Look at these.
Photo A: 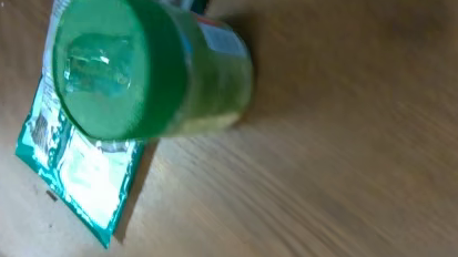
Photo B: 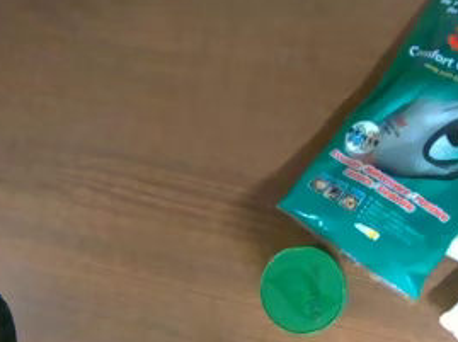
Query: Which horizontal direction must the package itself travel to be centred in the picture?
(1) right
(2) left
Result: 2
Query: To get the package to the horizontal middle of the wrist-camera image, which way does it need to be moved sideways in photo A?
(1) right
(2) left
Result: 1
